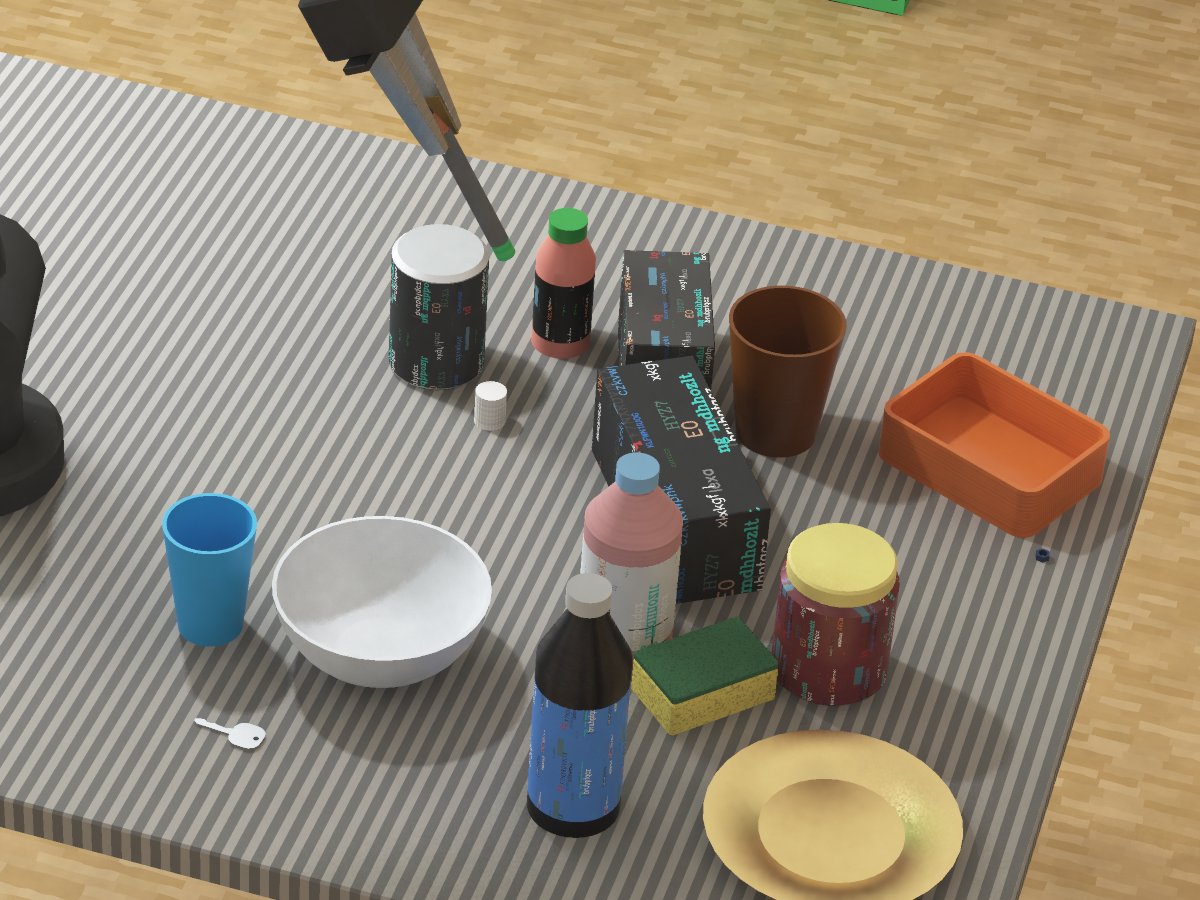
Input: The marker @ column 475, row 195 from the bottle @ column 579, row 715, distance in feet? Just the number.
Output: 1.3
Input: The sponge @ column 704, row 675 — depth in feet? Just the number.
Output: 9.0
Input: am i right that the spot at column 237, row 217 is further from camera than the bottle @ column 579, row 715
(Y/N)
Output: Y.
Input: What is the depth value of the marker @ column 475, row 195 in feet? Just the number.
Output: 9.0
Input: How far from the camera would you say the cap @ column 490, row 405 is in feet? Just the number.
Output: 9.8
